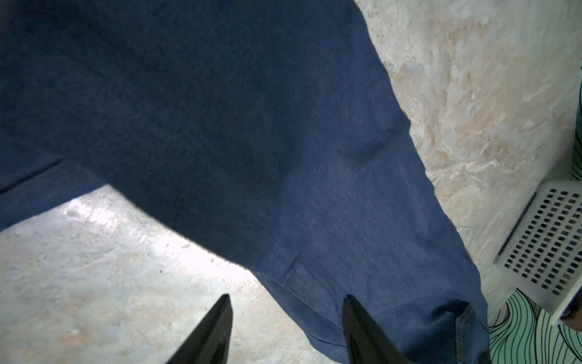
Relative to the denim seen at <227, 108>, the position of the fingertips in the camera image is lower.
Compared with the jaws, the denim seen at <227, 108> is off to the left.
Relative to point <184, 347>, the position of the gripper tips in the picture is higher.
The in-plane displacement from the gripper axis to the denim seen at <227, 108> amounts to 3.5 cm left and 7.2 cm up.
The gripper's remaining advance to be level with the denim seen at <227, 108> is 6.4 cm.
